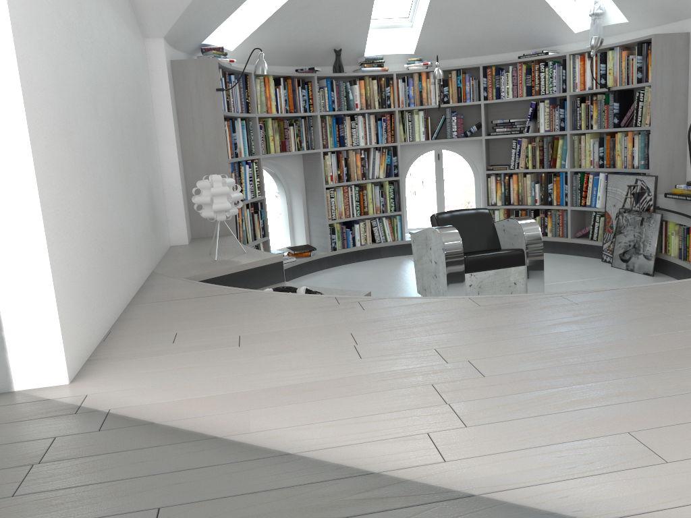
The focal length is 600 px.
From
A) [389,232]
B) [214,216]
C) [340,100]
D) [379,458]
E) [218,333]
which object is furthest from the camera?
[389,232]

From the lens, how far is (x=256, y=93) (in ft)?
18.4

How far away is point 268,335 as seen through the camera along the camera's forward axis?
7.25 feet

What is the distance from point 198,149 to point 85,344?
275 cm

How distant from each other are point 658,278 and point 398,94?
10.5 feet

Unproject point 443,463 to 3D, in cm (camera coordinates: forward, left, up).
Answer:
(128, -21, -48)

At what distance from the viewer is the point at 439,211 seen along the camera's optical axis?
7.24 meters

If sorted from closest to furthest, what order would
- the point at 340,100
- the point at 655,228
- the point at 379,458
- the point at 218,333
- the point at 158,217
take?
the point at 379,458
the point at 218,333
the point at 158,217
the point at 655,228
the point at 340,100

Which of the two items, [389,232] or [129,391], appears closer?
[129,391]

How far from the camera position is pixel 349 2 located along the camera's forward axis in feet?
19.0

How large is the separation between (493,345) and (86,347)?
1.40 meters

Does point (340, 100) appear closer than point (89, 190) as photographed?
No

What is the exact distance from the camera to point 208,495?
4.03 ft

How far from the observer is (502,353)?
6.14 feet

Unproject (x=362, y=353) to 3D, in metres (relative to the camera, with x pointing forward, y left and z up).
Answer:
(1.96, -0.06, -0.37)

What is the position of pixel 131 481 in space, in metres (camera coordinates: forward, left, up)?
(1.30, 0.46, -0.52)

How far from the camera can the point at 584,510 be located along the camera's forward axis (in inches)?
43.0

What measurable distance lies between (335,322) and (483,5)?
4.79 m

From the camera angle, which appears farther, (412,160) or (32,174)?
(412,160)

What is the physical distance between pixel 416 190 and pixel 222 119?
91.8 ft

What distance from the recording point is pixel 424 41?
6.54m

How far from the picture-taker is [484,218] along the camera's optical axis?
5043 millimetres

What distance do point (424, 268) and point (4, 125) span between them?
3.57m
